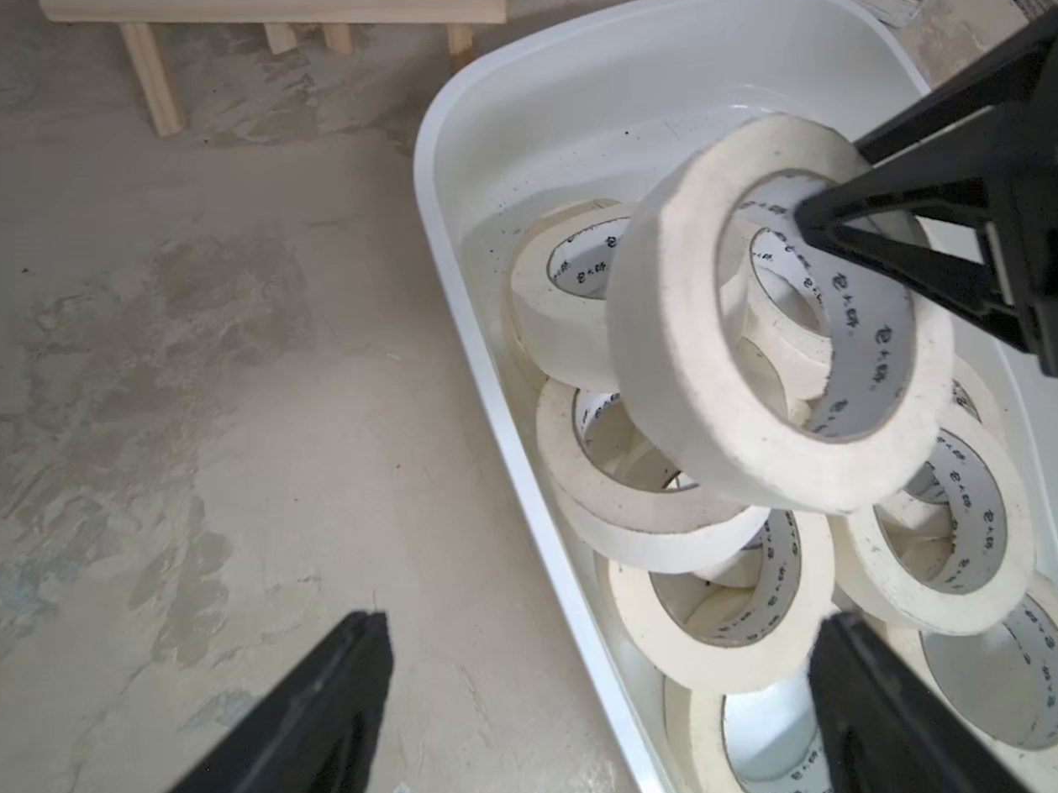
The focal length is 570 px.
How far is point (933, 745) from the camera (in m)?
0.067
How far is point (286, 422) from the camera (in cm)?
31.0
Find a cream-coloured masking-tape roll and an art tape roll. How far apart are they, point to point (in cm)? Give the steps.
Cream-coloured masking-tape roll: pixel (955, 599), depth ≈ 27.2 cm
Art tape roll: pixel (832, 466), depth ≈ 16.1 cm
Offset in the image plane ≈ 13.6 cm
Depth offset = 27.2 - 16.1 = 11.1 cm
Straight-line distance = sqrt(offset in the image plane^2 + depth offset^2) = sqrt(13.6^2 + 11.1^2) = 17.6 cm
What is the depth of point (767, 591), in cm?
28.4
